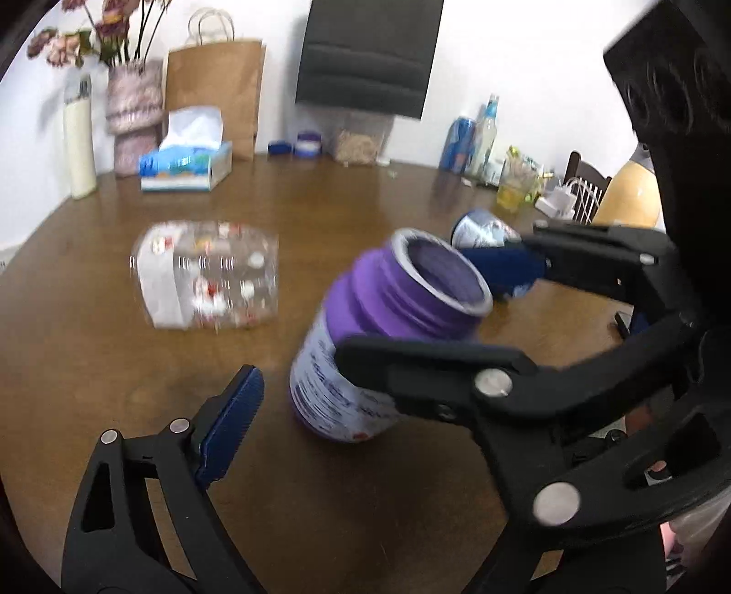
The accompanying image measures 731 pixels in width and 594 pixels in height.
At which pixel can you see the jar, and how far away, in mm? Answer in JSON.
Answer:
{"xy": [365, 303], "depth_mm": 87}

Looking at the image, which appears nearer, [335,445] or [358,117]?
[335,445]

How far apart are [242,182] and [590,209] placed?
1.011 meters

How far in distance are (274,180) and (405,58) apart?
1.130ft

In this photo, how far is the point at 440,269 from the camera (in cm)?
10.9

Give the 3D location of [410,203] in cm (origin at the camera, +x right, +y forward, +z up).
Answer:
(7.5, 43.8, 14.2)

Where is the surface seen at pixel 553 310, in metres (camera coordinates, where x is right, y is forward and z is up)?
(0.226, 0.281, -0.024)

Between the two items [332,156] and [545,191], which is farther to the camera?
[545,191]

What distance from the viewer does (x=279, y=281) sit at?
229mm

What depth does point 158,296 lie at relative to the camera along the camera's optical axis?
135 mm

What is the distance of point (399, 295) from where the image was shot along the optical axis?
0.083m

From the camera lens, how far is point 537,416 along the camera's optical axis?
0.128ft

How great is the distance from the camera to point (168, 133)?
13.32 inches

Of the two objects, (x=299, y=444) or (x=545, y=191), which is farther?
(x=545, y=191)

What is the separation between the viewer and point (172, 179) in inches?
12.73

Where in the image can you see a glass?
(511, 192)

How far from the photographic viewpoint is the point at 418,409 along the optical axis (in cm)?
6.4

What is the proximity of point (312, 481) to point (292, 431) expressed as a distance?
31mm

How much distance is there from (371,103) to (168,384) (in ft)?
1.765
